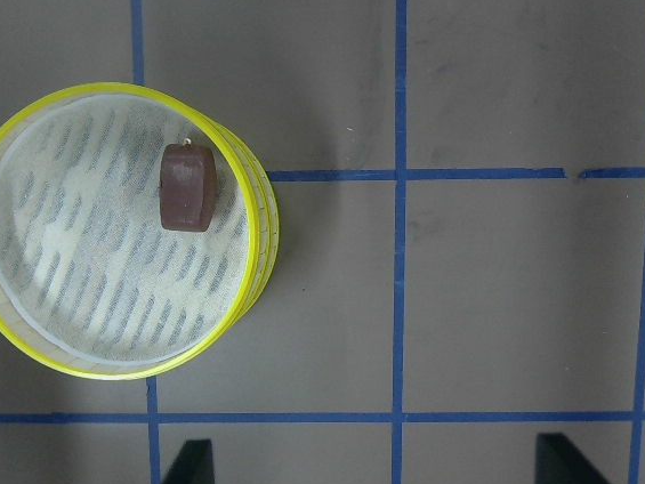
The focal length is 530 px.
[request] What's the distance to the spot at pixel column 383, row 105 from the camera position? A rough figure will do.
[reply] I'd say 487 millimetres.
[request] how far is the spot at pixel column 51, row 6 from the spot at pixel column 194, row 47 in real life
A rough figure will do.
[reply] I get 136 millimetres.
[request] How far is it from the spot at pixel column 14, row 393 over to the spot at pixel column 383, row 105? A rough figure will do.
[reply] Just about 461 millimetres.
